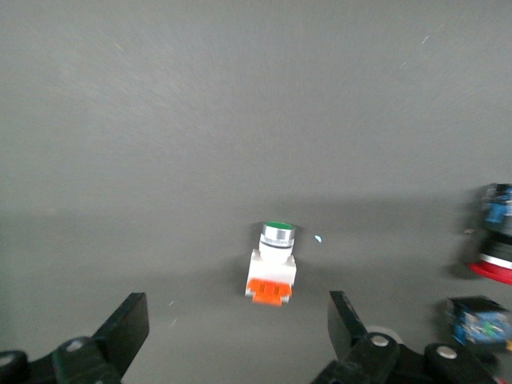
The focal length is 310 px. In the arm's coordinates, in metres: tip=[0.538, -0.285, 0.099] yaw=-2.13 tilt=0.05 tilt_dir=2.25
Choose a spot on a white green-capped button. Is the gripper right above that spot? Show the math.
White green-capped button: pixel (272, 264)
Where the gripper would land: (248, 252)
Offset right in the picture ≈ 0.020 m
Offset up in the picture ≈ -0.003 m
Picture right, in the arm's axes = (cos(yaw), sin(yaw)) = (cos(-2.13), sin(-2.13)) = (-0.531, -0.848)
Picture up, in the arm's axes = (-sin(yaw), cos(yaw)) = (0.848, -0.531)
Move = offset right × picture right + offset up × picture up = 0.020 × (-0.531, -0.848) + (-0.003) × (0.848, -0.531) = (-0.013, -0.015) m
Target = tip + move = (0.538, -0.285) + (-0.013, -0.015) = (0.525, -0.300) m
Distance to move = √((-0.013)² + (-0.015)²) = 0.01985 m
Lined up (within 0.02 m)? 0.01985 < 0.02, so yes
